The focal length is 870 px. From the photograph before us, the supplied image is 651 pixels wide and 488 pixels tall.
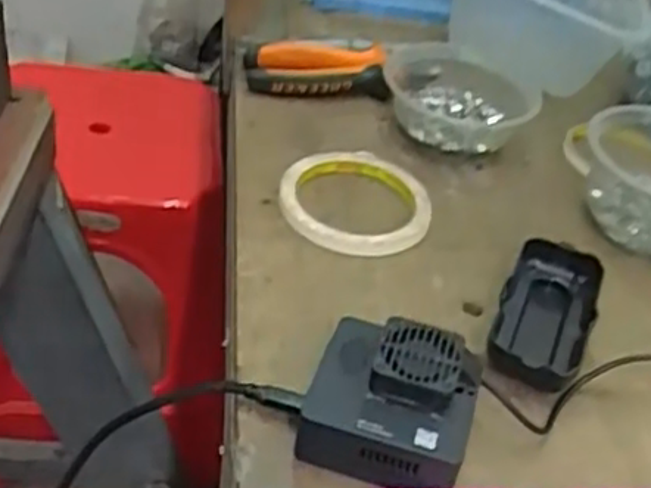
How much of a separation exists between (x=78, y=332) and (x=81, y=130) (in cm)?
36.3

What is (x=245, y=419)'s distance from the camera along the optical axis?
1.410ft

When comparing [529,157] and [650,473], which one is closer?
[650,473]

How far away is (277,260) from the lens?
521 mm

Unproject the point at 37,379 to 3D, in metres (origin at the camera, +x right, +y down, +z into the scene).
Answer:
(-0.249, 0.118, 0.778)

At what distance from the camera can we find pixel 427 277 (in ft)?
1.720

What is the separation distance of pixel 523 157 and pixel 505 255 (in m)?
0.119

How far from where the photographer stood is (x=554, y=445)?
44.1 cm

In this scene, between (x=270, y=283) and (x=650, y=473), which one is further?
(x=270, y=283)

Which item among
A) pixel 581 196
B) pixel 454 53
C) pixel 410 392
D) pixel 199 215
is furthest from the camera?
pixel 199 215

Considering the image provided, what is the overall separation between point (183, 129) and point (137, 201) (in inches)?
3.75

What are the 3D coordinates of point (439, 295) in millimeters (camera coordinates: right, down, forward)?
(68, 31, 512)

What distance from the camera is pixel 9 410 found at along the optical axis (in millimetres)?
1054

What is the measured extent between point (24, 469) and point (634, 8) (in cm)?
82.2

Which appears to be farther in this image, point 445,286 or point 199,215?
point 199,215

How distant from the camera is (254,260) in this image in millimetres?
514

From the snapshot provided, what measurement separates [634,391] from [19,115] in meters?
0.463

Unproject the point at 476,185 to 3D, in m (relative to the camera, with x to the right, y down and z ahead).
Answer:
(0.107, -0.042, 0.609)

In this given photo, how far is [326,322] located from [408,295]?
2.23 inches

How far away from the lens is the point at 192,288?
0.969m

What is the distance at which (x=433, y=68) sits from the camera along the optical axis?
0.675 m

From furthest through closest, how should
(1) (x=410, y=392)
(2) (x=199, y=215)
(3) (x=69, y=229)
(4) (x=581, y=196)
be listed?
1. (2) (x=199, y=215)
2. (3) (x=69, y=229)
3. (4) (x=581, y=196)
4. (1) (x=410, y=392)

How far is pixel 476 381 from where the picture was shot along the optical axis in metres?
0.421
